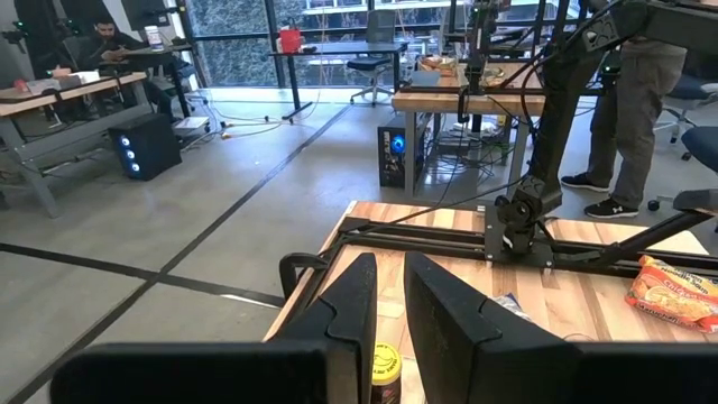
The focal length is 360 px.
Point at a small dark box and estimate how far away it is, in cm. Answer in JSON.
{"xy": [146, 144], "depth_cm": 328.0}
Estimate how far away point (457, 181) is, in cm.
271.5
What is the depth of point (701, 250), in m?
0.703
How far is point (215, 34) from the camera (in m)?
5.108
